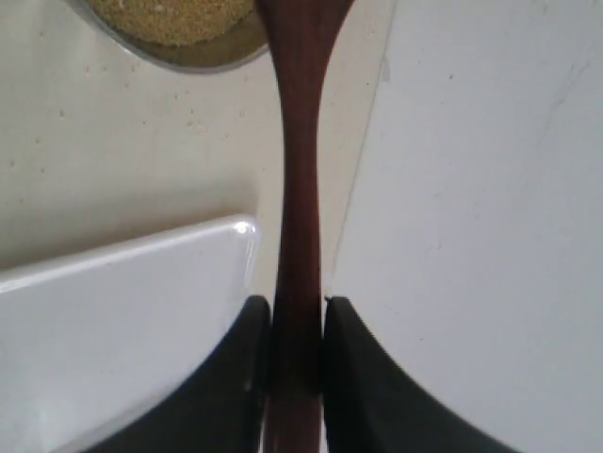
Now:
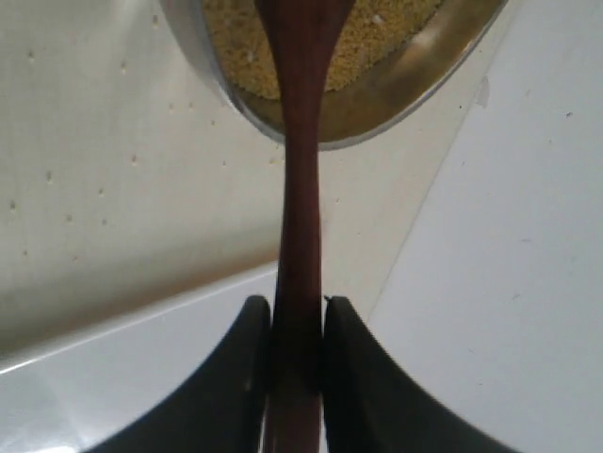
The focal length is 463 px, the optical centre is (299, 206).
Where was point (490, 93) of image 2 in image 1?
[392, 70]
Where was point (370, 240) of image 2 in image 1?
hidden
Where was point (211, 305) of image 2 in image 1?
[158, 262]
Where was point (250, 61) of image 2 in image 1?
[122, 8]
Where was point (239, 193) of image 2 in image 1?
[164, 153]
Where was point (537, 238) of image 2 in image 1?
[448, 187]
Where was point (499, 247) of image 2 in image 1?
[422, 203]
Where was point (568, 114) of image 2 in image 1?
[452, 75]
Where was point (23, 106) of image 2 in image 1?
out of view
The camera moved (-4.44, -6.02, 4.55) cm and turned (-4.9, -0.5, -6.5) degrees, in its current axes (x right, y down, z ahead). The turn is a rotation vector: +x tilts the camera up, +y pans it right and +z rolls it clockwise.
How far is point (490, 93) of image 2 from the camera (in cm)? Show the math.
In image 1: (392, 70)
Lens distortion: small
With the camera's turn undone = (392, 70) rotated by (4.9, 0.5, 6.5) degrees = (416, 38)
Disparity in x = 416 − 490 = -74 px
Pixels from centre = 416 − 299 = 117 px
Depth = (focal length × move right − pixels from centre × move ahead) ÷ disparity = (463 × (-4.44) − 117 × 4.55) ÷ (-74) = (-2055.72 − 532.35) ÷ (-74) = -2588.07 ÷ (-74) = 35.0 cm
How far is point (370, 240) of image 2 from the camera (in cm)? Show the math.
In image 1: hidden, so can't triangulate
Depth ≈ 39.4 cm
